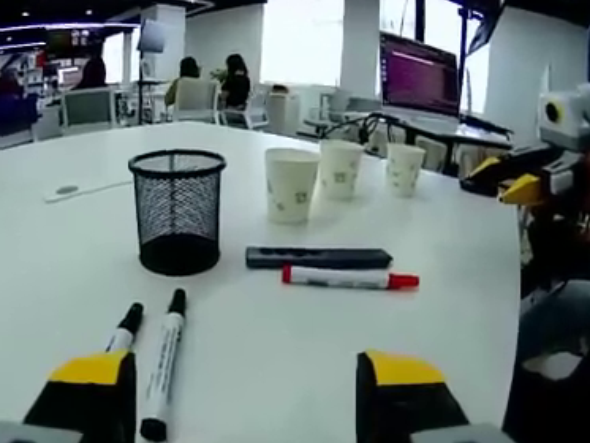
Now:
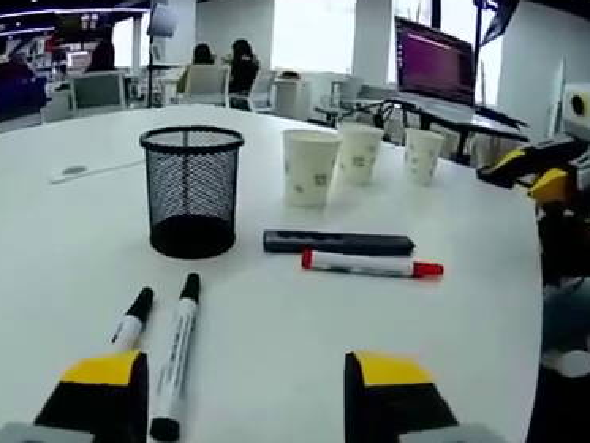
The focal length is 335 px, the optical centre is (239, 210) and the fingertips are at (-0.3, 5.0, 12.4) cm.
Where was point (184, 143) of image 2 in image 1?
[170, 167]
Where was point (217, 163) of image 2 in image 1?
[200, 186]
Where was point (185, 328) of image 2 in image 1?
[172, 339]
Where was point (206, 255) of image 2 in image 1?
[192, 272]
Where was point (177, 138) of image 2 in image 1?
[164, 162]
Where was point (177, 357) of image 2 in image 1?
[164, 366]
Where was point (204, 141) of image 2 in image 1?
[189, 165]
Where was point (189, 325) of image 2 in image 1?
[175, 336]
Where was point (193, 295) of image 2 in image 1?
[180, 309]
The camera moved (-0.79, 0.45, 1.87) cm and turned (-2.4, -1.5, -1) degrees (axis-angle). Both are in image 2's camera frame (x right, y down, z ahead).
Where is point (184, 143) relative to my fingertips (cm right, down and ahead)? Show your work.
In image 1: (170, 167)
Lens distortion: small
Without the rotation = (170, 167) rotated by (2.4, 1.5, 1) degrees = (180, 152)
Shift in y = 152 - 143 = 9 px, too small to triangulate
Estimated depth ≈ 31.6 cm
Right of the camera ≈ -5.3 cm
Down from the camera ≈ -6.5 cm
Offset = (right, down, depth) - fingertips = (-5.3, -6.5, 31.6) - (-0.3, 5.0, 12.4) = (-5.0, -11.5, 19.2) cm
Would the fingertips close on that exact spot? no
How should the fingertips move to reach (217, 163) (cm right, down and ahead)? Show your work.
In image 1: (200, 186)
Lens distortion: small
Without the rotation = (200, 186) rotated by (2.4, 1.5, 1) degrees = (209, 171)
Shift in x = 209 - 217 = -8 px, too small to triangulate
Estimated depth ≈ 25.7 cm
Right of the camera = (x - centre x) * depth / focal length = (217 - 239) * 25.7 / 335 = -1.7 cm
Down from the camera = (y - centre y) * depth / focal length = (163 - 210) * 25.7 / 335 = -3.6 cm
Offset = (right, down, depth) - fingertips = (-1.7, -3.6, 25.7) - (-0.3, 5.0, 12.4) = (-1.4, -8.6, 13.3) cm
Would the fingertips close on that exact spot? no
